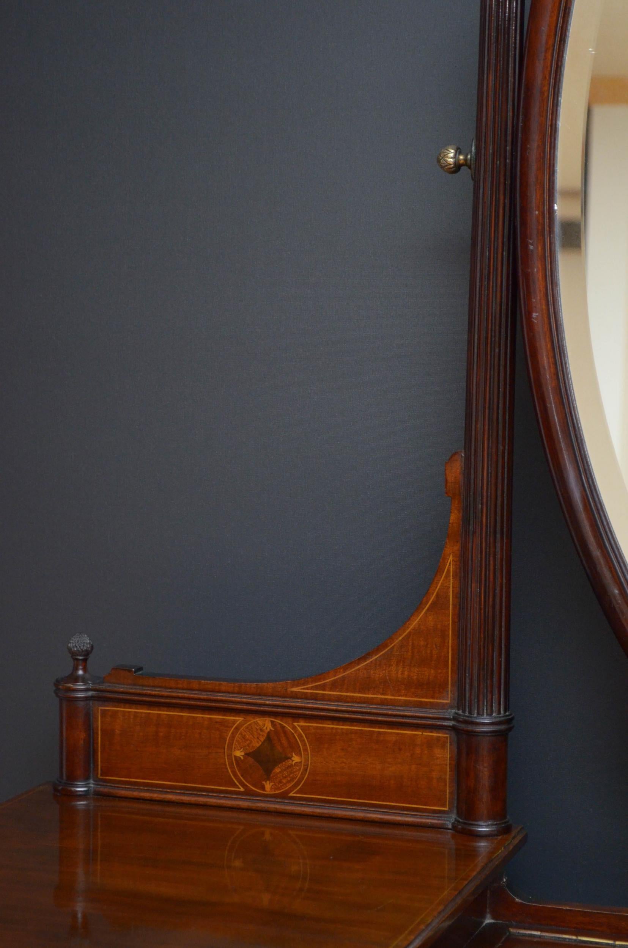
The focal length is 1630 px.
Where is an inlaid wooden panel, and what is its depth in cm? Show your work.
Location: (276, 758)
Endpoints: (94, 741), (452, 776)
Size in pixels = sqrt((452 - 94)**2 + (776 - 741)**2) = 360 px
True size ~ 30.7 cm
Depth = focal length * true size / size in pixels = 1630 * 30.7 / 360 = 139.0 cm
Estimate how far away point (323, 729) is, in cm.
137.4
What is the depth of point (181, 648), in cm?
162.7
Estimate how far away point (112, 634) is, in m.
1.655
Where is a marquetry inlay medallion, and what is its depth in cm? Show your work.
Location: (269, 755)
Endpoints: (236, 733), (304, 776)
Size in pixels = sqrt((304 - 236)**2 + (776 - 733)**2) = 80 px
True size ~ 6.8 cm
Depth = focal length * true size / size in pixels = 1630 * 6.8 / 80 = 138.6 cm
